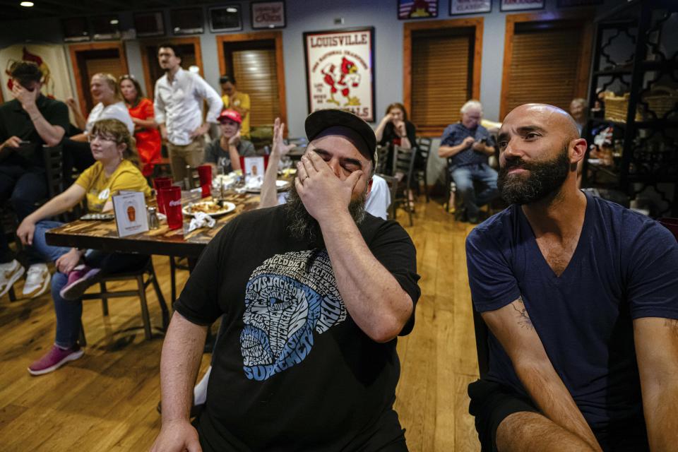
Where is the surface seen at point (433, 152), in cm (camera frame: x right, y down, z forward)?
(135, -106, 616)

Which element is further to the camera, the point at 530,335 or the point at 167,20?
the point at 167,20

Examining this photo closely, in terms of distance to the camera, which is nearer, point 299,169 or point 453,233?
point 299,169

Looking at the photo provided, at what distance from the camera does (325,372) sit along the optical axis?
3.38 feet

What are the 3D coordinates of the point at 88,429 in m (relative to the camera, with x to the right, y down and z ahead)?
(-1.12, 0.91, 1.93)

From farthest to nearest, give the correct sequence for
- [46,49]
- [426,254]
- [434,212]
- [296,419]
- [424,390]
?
[46,49] > [434,212] > [426,254] > [424,390] > [296,419]

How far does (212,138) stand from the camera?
6.46m

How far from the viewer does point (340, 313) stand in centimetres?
107

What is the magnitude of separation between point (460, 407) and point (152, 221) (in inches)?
67.5

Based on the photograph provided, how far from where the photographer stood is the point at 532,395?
1092 millimetres

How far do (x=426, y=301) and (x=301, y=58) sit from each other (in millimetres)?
4333

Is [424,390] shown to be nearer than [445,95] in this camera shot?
Yes

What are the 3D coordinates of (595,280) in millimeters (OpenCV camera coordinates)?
(670, 143, 1127)

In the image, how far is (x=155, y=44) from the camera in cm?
638

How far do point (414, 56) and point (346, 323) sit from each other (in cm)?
558

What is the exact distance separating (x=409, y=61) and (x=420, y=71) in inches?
10.1

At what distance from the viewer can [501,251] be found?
1231mm

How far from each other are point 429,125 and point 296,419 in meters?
5.61

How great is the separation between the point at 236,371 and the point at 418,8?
5642mm

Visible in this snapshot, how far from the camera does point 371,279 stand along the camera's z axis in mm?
952

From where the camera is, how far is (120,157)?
246 cm

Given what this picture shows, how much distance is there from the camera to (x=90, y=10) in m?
6.31

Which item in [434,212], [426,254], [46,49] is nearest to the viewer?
[426,254]
